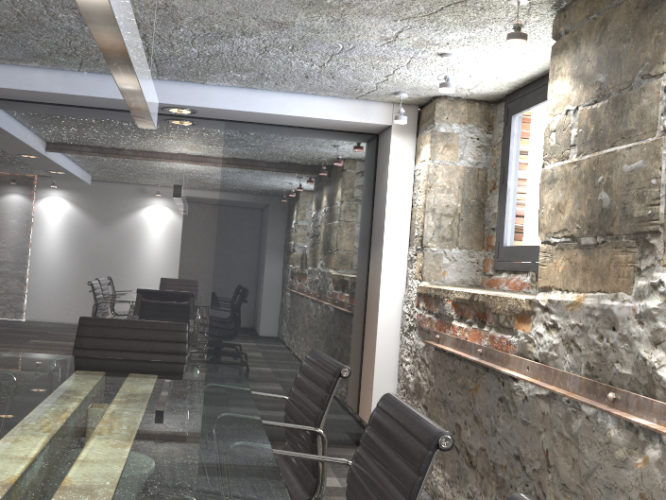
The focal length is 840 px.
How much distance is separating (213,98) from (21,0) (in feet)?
5.16

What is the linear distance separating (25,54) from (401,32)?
7.02 feet

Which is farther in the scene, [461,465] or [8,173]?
[8,173]

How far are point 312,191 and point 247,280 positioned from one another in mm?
706

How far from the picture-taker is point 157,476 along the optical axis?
1.60 metres

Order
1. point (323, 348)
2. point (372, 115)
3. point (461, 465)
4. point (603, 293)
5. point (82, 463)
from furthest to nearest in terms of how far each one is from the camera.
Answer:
1. point (323, 348)
2. point (372, 115)
3. point (461, 465)
4. point (603, 293)
5. point (82, 463)

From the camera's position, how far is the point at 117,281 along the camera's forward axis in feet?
17.1

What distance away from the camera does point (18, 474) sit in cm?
154

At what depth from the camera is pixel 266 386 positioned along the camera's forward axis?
17.5 ft

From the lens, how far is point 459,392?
3872 mm

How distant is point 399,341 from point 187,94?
1.94 meters

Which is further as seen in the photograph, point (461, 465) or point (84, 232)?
point (84, 232)

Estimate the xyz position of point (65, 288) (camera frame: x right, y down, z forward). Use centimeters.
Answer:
(-166, 24, 516)

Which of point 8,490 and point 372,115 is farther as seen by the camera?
point 372,115

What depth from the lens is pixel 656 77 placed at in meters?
2.42

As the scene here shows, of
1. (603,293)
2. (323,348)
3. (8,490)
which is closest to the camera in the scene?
(8,490)

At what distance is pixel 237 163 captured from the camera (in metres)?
5.31

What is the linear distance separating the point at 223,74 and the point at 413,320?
5.74 ft

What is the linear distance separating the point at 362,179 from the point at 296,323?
3.36 ft

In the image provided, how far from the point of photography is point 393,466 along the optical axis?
1.75 metres

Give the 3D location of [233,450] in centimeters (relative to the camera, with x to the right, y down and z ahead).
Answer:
(-22, 45, 187)

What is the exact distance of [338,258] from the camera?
5.40 metres

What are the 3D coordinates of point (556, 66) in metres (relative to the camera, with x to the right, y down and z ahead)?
(0.82, -0.67, 3.09)
